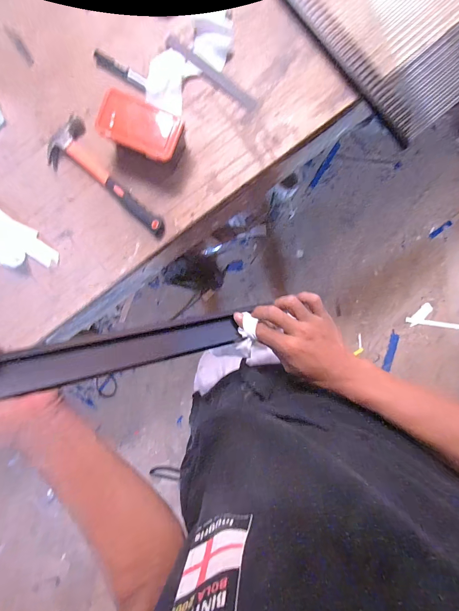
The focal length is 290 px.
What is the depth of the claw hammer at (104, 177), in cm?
55.6
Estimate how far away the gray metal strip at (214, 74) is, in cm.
54.8
